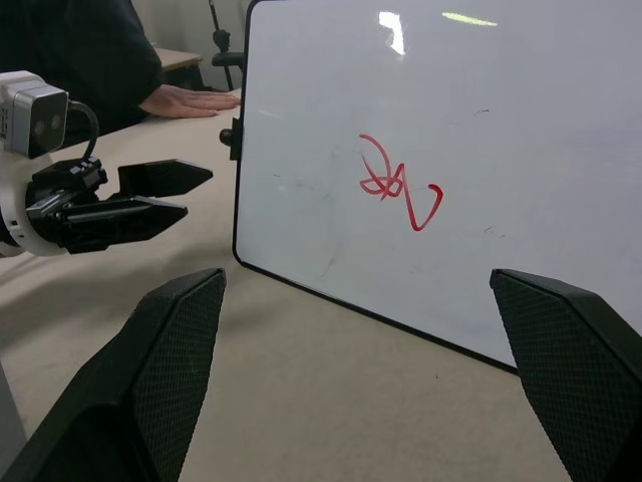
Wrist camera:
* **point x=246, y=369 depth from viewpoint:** 257 mm
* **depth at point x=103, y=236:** 281 mm
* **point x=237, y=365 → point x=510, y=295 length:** 205 mm
